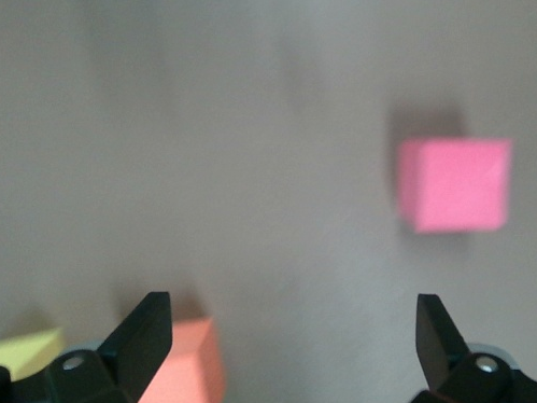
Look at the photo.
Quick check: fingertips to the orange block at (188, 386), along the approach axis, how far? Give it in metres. roughly 0.109 m
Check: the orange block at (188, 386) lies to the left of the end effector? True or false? true
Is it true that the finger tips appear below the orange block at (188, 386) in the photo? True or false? false
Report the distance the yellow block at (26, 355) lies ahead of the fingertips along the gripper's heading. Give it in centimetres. roughly 13.4 cm
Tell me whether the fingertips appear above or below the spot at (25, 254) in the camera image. below
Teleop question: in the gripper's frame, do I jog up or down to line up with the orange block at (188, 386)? down
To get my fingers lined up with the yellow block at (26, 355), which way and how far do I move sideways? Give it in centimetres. 20.7 cm to the left
